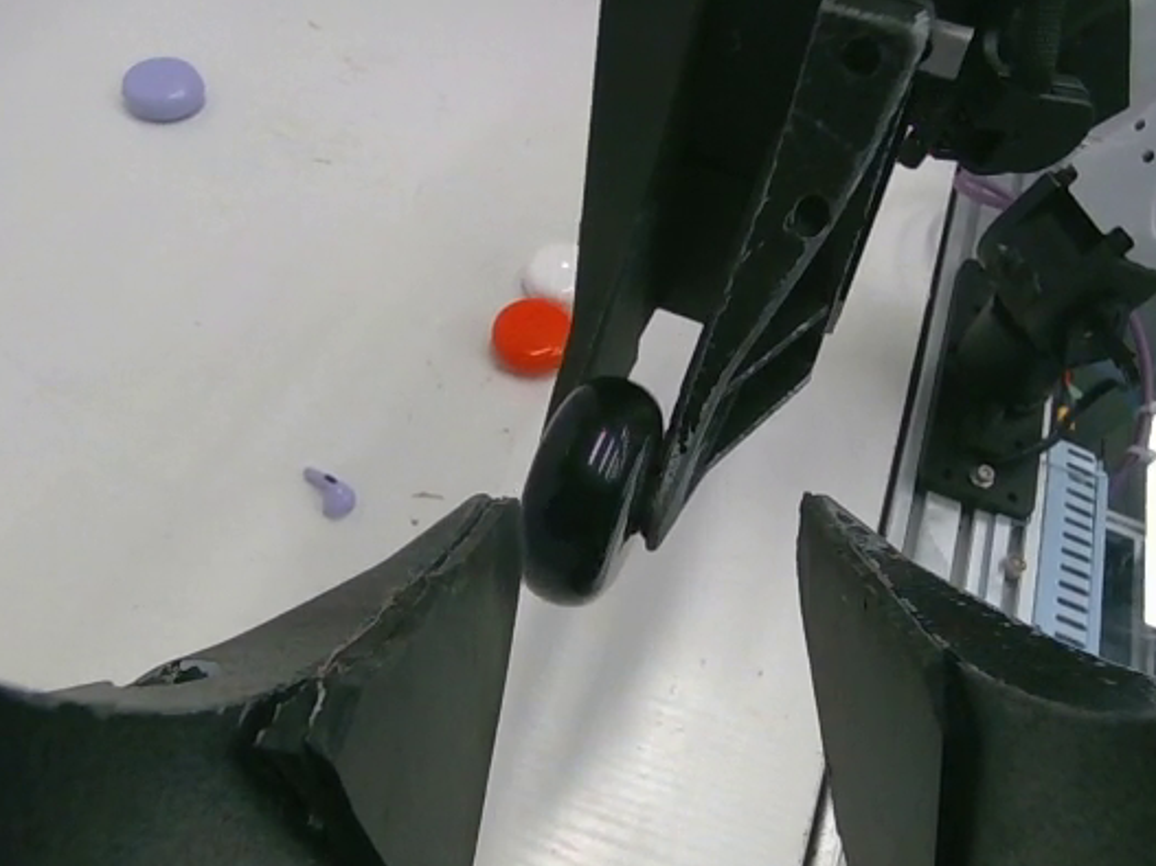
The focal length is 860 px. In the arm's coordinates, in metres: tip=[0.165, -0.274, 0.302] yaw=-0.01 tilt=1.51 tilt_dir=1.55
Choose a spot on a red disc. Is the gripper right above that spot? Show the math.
Red disc: pixel (534, 325)
Spot straight below the gripper: (564, 826)
Offset right in the picture ~ -0.038 m
Offset up in the picture ~ 0.262 m
Picture right, in the arm's axes = (cos(yaw), sin(yaw)) = (cos(-0.01), sin(-0.01)) = (1.000, -0.010)
Picture up, in the arm's axes = (-sin(yaw), cos(yaw)) = (0.010, 1.000)
Move = offset right * picture right + offset up * picture up = -0.038 * (1.000, -0.010) + 0.262 * (0.010, 1.000) = (-0.035, 0.262) m
New position = tip + move = (0.165, -0.274) + (-0.035, 0.262) = (0.130, -0.012) m
Length of the move = sqrt((-0.035)**2 + 0.262**2) = 0.264 m
Lined up (within 0.02 m)? 0.264 >= 0.02, so no
